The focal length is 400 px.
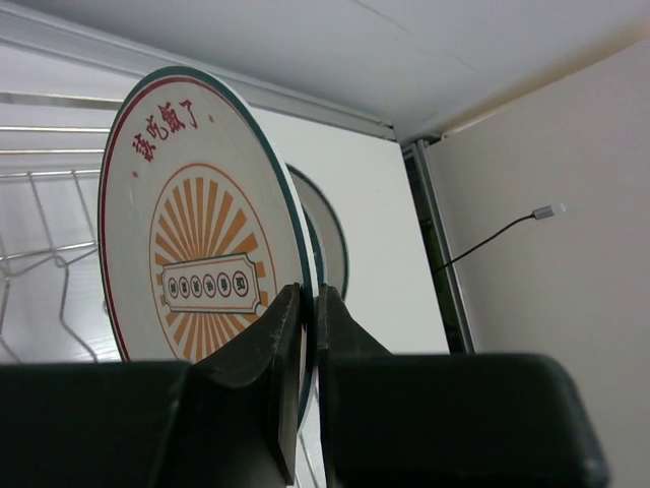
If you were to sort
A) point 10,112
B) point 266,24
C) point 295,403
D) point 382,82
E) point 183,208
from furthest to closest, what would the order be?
point 382,82 → point 266,24 → point 10,112 → point 183,208 → point 295,403

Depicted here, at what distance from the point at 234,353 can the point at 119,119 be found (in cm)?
16.0

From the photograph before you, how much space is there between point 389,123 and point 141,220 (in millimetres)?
655

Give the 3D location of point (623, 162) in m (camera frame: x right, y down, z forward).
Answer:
(0.520, -0.145, 0.697)

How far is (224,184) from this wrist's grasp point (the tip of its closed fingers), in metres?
0.057

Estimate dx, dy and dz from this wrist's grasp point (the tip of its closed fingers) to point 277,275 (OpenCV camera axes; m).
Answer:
(-0.013, -0.007, 0.007)

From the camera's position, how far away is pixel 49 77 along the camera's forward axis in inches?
13.85

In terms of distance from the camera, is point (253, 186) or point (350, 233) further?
point (350, 233)

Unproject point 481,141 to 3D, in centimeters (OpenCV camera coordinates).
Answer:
(33.6, -22.5, 86.9)

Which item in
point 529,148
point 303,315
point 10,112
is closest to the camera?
point 303,315

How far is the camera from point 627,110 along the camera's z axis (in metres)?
0.689

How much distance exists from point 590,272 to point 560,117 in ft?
0.993

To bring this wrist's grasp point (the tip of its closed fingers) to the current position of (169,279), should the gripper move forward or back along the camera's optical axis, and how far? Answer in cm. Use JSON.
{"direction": "forward", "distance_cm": 5.3}

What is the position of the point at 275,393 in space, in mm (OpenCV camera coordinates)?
(-9, 25, 65)

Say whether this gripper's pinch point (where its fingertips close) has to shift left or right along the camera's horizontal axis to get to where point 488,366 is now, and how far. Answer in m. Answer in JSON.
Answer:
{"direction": "right", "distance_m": 0.020}

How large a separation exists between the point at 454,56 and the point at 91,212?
56.8 centimetres

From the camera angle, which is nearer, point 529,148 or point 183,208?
point 183,208

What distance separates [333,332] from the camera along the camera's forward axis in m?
0.095

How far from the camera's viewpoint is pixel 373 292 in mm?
594

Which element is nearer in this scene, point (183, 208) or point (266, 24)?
point (183, 208)

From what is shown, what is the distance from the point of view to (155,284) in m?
0.209

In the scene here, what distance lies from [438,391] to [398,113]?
820 mm

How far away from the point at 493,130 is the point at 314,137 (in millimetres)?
466

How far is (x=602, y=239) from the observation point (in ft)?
2.362

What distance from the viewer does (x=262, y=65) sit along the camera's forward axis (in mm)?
535

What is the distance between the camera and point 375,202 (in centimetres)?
65.5

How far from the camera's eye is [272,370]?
0.232ft
